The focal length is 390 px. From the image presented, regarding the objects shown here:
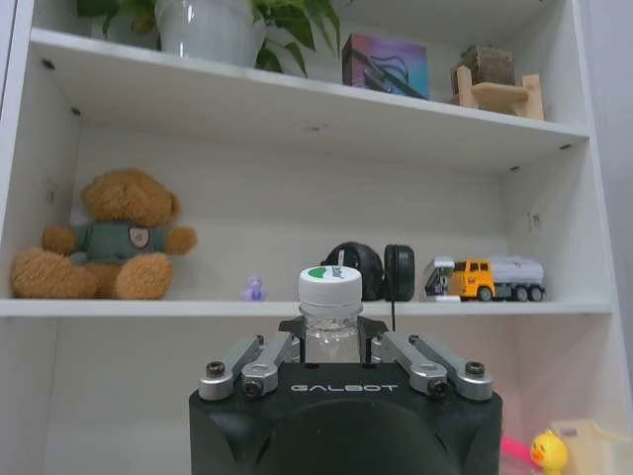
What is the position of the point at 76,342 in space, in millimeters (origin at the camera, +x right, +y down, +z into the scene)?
(-403, 175, 658)

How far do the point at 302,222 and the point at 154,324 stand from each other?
0.345 metres

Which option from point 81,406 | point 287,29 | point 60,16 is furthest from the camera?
point 287,29

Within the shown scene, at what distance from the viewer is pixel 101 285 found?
0.574 metres

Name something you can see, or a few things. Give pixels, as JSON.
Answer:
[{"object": "clear plastic bottle", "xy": [330, 285]}]

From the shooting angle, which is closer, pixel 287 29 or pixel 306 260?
pixel 287 29

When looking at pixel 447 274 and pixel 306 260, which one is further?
pixel 306 260

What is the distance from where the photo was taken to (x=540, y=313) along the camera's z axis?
65.6cm

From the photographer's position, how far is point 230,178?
784 mm

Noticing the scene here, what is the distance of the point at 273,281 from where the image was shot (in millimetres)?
777

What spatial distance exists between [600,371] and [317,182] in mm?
662

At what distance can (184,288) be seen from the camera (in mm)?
724

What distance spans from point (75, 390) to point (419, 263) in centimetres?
71.3

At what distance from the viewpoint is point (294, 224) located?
2.653 feet

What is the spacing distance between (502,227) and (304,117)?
1.953 ft

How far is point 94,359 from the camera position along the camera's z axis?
0.661 meters

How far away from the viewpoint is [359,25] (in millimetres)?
913

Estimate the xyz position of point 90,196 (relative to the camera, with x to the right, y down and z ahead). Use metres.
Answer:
(-0.356, -0.072, 0.618)
